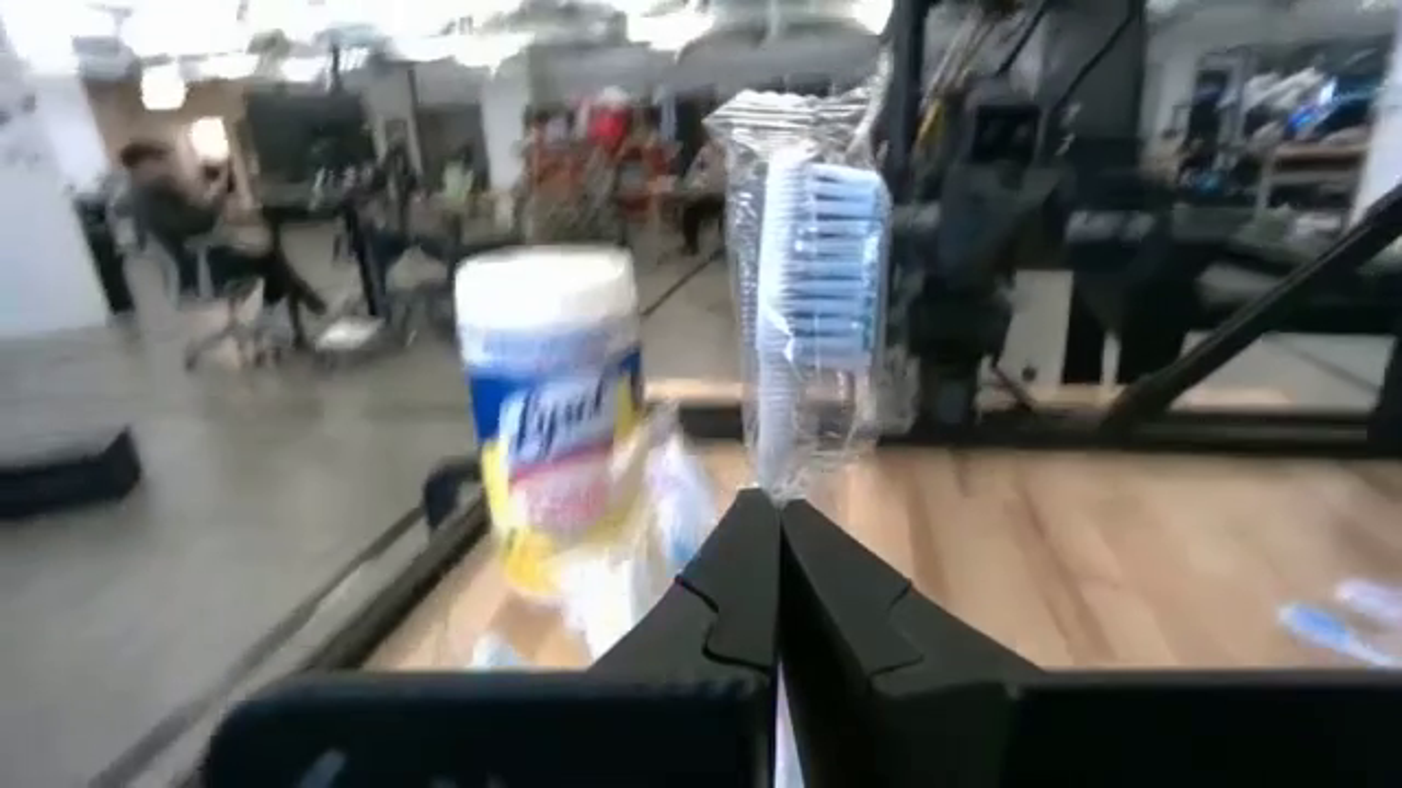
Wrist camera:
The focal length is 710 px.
Input: Before I pick it up, is the blue-bristled toothbrush located at 820,283 wider than 30 mm?
Output: No
Input: The blue-bristled toothbrush located at 820,283 length? Reply in plain English.
Output: It comes to about 39 mm.
